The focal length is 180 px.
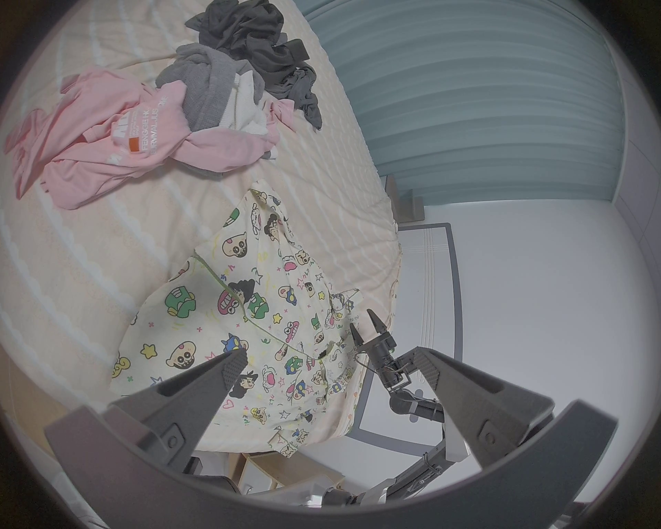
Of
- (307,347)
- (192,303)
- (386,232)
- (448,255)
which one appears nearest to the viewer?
(192,303)

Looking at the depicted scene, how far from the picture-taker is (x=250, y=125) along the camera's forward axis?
25.8 centimetres

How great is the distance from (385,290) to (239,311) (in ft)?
2.00

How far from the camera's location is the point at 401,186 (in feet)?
4.95

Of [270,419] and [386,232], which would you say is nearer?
[270,419]

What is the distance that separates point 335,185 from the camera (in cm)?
60.0

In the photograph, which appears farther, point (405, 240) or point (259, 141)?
point (405, 240)

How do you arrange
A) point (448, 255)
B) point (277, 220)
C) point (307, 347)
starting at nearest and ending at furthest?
point (277, 220) < point (307, 347) < point (448, 255)

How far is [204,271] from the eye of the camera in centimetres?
23.1

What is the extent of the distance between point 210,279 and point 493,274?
132.9 cm

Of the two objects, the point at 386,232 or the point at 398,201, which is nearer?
the point at 386,232

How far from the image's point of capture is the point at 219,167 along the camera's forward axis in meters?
0.22

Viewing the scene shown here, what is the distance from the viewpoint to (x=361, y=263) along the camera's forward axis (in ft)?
2.28

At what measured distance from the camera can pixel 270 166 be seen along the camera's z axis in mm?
347

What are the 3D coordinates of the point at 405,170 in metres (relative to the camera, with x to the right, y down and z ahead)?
(0.656, -0.811, 1.365)

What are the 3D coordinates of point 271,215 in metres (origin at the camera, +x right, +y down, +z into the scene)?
(-0.113, -0.095, 0.332)

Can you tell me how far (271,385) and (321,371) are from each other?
0.18 metres

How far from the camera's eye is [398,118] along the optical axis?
0.98 metres

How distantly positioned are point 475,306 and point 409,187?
1168 millimetres

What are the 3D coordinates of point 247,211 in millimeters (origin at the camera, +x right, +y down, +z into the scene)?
(-147, -94, 294)

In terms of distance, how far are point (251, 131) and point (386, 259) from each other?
720 mm

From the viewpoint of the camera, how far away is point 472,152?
965 mm

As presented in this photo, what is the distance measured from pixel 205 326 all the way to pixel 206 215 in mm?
172
